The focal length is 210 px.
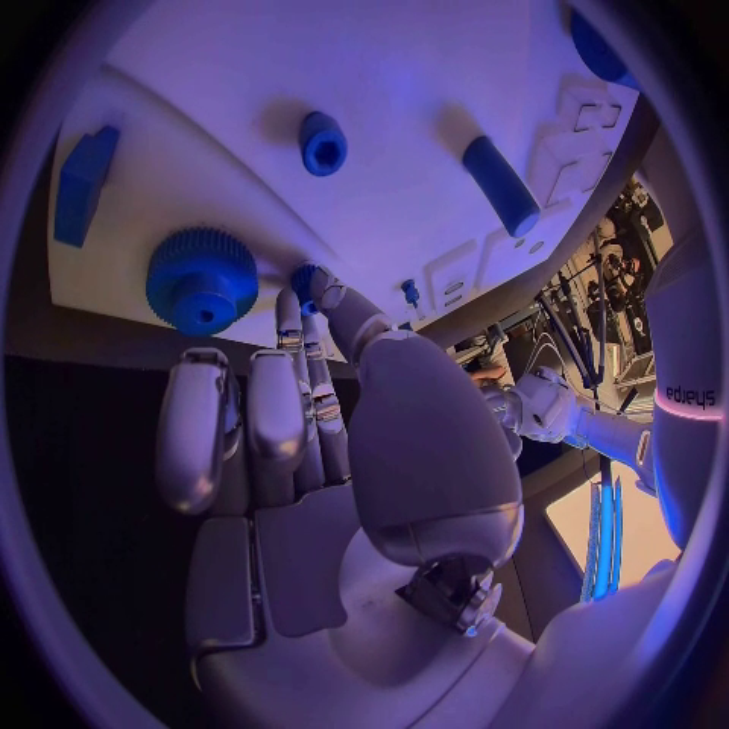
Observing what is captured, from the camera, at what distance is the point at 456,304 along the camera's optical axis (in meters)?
0.272

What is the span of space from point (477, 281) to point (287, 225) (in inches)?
9.04

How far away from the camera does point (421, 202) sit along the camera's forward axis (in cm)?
9.8

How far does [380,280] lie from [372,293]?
18 millimetres

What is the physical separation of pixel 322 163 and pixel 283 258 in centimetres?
6.9

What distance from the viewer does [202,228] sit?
0.227ft

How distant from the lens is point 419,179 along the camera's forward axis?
0.083m

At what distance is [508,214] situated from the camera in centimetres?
6.1

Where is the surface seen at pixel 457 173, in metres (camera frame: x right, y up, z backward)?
(0.052, 0.080, -0.082)

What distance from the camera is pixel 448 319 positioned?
14.30 inches

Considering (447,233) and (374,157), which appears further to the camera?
(447,233)

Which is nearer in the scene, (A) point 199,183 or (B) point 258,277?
(A) point 199,183

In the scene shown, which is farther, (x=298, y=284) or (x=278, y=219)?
(x=298, y=284)

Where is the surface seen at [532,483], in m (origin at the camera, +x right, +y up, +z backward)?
(2.316, -1.273, -1.974)

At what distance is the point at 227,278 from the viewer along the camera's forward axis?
0.086 m

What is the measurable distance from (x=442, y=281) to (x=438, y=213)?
8.7 centimetres

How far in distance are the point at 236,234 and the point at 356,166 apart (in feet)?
0.202

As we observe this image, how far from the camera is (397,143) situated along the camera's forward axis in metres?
0.064

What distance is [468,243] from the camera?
0.151 m

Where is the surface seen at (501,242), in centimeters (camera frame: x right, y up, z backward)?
(13.6, 9.4, -15.4)

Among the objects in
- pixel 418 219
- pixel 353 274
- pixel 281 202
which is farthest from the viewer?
pixel 353 274

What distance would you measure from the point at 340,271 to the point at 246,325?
8.4cm

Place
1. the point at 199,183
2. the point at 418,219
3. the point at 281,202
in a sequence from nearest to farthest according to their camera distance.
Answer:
the point at 199,183 → the point at 281,202 → the point at 418,219
